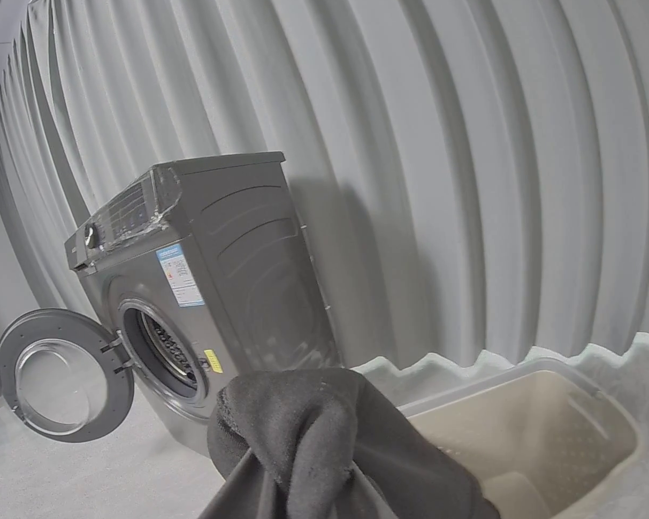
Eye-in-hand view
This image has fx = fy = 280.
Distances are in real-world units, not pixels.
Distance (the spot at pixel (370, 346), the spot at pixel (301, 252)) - 55 cm
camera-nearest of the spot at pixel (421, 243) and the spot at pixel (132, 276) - the spot at pixel (132, 276)
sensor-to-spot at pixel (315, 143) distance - 87 cm
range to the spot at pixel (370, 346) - 107 cm
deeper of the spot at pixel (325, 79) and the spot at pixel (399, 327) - the spot at pixel (399, 327)
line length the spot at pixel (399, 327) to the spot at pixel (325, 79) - 83 cm
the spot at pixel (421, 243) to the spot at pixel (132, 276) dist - 83 cm
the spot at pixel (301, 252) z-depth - 74 cm
